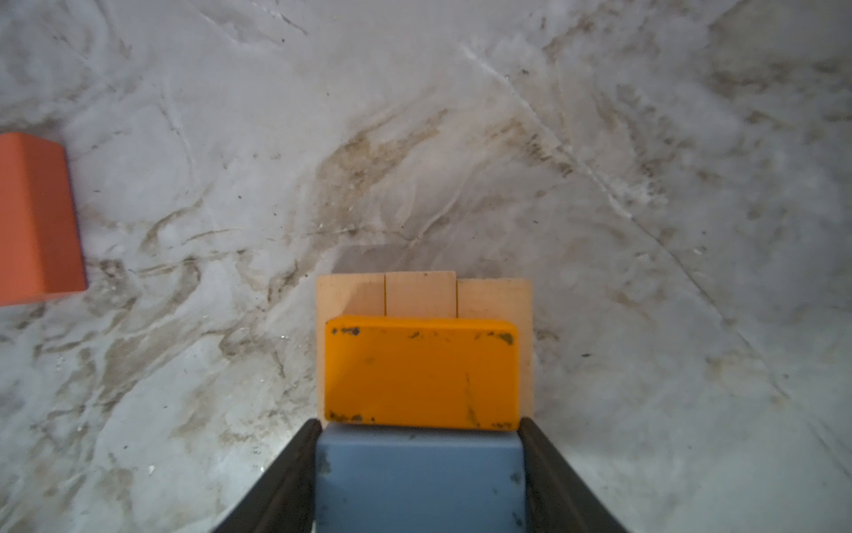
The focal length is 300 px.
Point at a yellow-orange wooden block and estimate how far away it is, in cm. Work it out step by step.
Pixel: (424, 372)
Opposite edges: (325, 370), (518, 375)
Size in the image = sqrt((518 - 325)^2 + (375 - 370)^2) = 193 px
Physical size ≈ 5.7 cm
Depth = focal length * physical size / size in the image = 300 * 5.7 / 193 = 8.9 cm
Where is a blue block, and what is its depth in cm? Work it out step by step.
Pixel: (412, 480)
Opposite edges: (316, 478), (524, 478)
Size in the image = 524 - 316 = 208 px
Physical size ≈ 5.7 cm
Depth = focal length * physical size / size in the image = 300 * 5.7 / 208 = 8.2 cm
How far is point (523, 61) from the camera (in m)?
0.113
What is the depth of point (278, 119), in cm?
12.1
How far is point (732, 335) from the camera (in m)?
0.108
